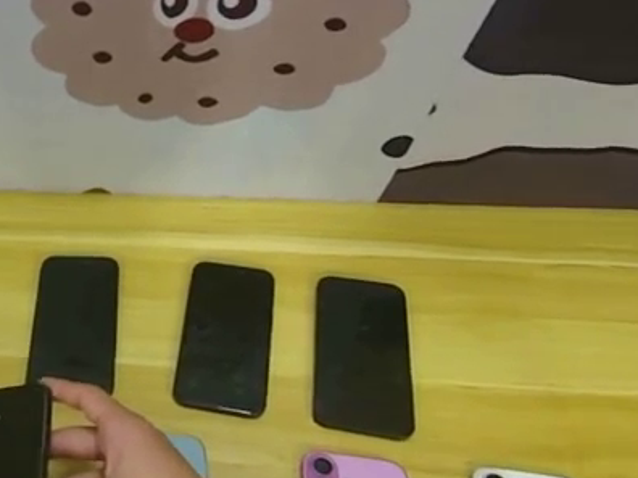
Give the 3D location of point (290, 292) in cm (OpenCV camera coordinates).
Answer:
(-2.7, 5.1, 69.1)

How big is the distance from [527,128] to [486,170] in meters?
0.067

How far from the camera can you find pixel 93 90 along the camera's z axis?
0.585 m

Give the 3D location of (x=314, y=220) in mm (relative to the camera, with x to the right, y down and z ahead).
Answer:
(-5, -19, 756)

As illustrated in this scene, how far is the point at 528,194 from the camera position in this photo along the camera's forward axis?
82.4cm

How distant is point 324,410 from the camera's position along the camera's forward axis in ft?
2.089

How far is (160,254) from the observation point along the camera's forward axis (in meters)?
0.693

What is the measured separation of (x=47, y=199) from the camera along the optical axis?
0.717m

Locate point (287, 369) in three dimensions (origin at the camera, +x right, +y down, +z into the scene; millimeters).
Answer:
(-28, 115, 648)

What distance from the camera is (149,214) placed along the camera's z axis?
2.388 ft

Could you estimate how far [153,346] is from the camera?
0.633 m

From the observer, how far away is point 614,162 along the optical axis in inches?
30.95

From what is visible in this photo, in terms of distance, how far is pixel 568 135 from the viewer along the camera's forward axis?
0.736 meters

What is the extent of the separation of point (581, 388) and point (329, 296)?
0.193 m
